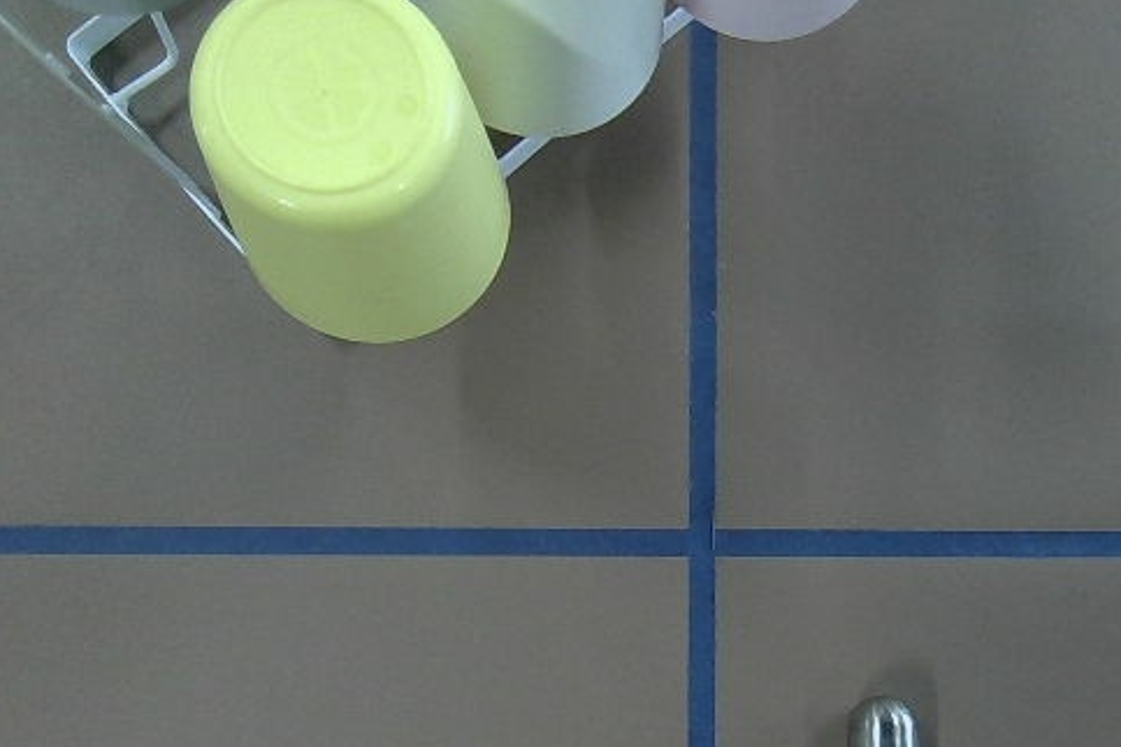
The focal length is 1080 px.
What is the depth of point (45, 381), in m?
0.377
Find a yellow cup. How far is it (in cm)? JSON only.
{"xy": [349, 158], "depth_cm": 23.0}
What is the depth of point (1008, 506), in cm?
39.6
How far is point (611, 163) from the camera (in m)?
0.392
